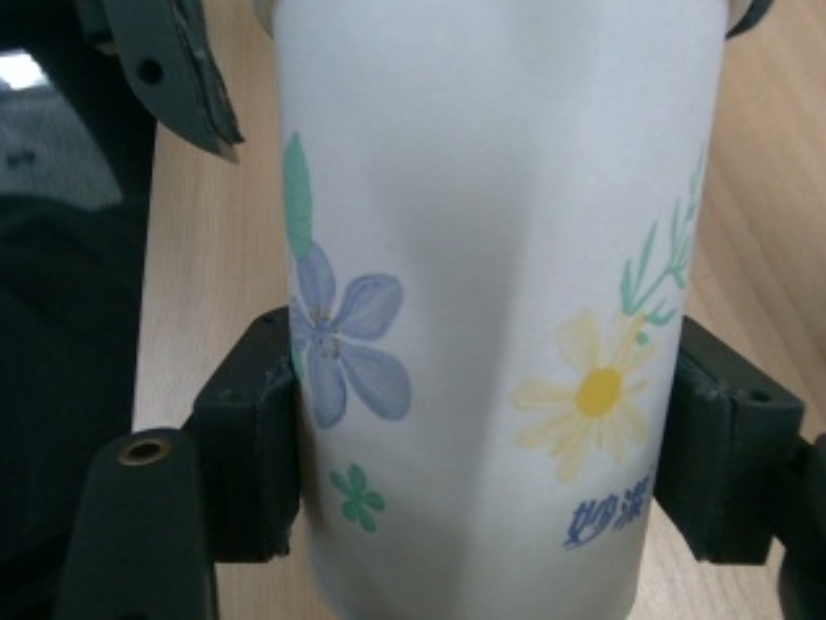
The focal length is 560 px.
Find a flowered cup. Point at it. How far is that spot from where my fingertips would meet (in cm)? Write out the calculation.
Where the fingertips would meet: at (461, 342), depth ≈ 11.2 cm
Flowered cup: at (496, 122), depth ≈ 5.2 cm
Ahead = object depth - fingertip depth = 5.2 - 11.2 = -6.0 cm
Right of the fingertips ≈ -0.1 cm
Down from the fingertips ≈ -2.4 cm
Distance = √(ahead² + right² + down²) = √((-6.0)² + (-0.1)² + (-2.4)²) = 6.5 cm
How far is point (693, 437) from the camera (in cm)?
7.5
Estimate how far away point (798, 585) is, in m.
0.064
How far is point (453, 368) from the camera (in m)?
0.060
